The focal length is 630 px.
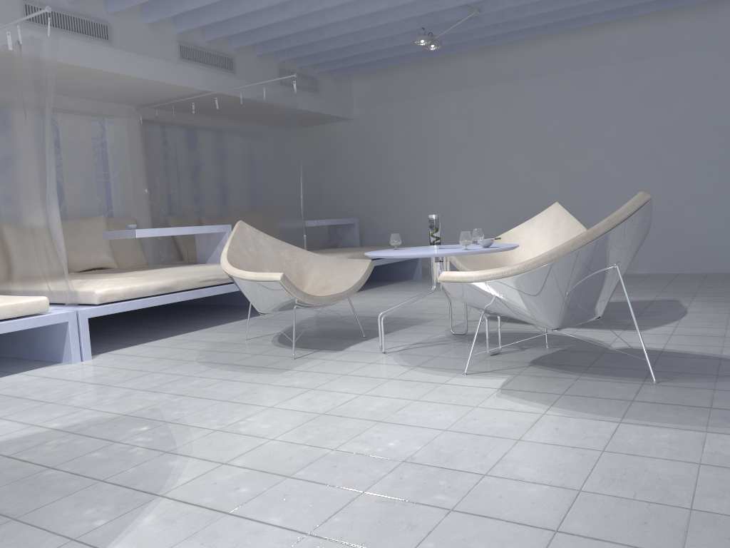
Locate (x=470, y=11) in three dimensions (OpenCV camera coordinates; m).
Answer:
(0.93, -2.33, 5.60)

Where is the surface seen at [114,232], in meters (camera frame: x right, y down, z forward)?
(-2.01, -0.33, 5.06)

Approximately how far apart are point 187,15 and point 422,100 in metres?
3.05

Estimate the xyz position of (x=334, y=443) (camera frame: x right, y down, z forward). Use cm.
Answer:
(-10, 55, 204)

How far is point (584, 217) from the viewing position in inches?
264

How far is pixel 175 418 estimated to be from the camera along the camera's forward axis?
7.94 ft

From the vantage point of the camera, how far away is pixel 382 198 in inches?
314

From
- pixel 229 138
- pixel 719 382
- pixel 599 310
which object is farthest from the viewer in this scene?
pixel 229 138

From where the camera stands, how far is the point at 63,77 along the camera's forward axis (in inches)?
200

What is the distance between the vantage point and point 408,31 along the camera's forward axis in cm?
630

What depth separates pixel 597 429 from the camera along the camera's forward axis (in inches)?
79.5

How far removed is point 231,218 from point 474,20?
9.66 feet

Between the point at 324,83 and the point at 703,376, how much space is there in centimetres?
591

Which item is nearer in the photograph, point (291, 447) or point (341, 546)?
point (341, 546)

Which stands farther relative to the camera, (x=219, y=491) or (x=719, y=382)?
(x=719, y=382)

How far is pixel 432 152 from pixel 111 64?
149 inches

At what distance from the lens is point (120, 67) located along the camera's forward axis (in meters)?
5.07

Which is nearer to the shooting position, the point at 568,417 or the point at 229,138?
the point at 568,417

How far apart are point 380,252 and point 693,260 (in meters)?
4.21

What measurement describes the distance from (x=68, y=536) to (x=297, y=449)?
70 centimetres

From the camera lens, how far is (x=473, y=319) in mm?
4289

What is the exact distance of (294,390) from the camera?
272cm

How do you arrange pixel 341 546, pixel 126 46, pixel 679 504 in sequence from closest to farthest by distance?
1. pixel 341 546
2. pixel 679 504
3. pixel 126 46
